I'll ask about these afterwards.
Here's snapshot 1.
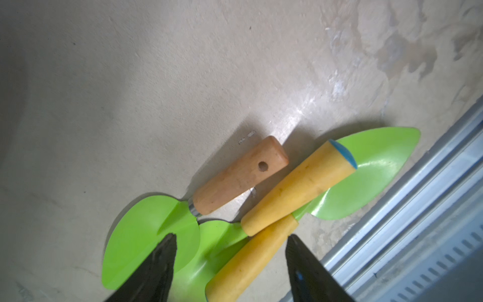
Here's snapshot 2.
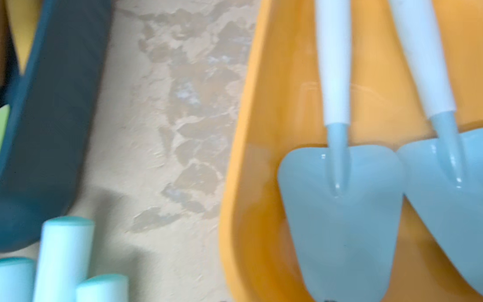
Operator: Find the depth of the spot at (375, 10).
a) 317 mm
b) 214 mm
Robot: b
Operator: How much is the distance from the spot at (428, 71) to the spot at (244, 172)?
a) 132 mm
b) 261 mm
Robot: a
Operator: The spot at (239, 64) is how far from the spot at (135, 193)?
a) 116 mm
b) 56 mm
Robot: a
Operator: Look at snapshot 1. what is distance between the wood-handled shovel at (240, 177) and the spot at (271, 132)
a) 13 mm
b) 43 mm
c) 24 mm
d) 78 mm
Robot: b
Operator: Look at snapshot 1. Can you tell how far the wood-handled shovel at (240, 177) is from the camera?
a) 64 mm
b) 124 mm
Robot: b
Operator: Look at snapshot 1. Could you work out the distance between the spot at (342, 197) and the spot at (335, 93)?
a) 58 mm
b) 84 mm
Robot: b
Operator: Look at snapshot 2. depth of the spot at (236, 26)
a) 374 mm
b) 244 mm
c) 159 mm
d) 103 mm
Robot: b
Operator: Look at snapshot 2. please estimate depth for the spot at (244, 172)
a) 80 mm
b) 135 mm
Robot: b
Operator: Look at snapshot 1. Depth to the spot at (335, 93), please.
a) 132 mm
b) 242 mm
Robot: a
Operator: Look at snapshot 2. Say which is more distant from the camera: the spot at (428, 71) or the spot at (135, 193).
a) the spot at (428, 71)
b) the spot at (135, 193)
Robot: b
